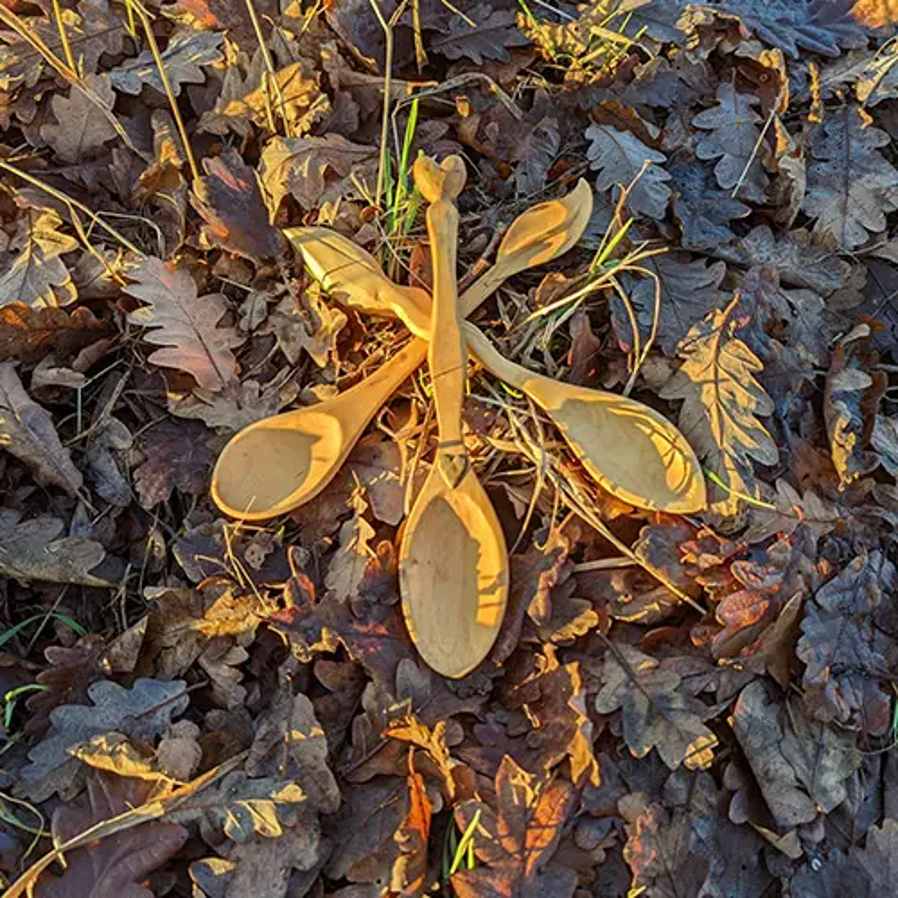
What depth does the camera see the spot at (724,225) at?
Approx. 78.5 cm.
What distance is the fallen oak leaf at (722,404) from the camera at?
Approx. 73.4 cm.
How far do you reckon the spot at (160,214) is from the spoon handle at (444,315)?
Approx. 16.9 cm.
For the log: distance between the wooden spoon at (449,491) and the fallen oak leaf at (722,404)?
Approx. 13.8 cm.
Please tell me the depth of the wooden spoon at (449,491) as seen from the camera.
Approx. 72.4 cm.
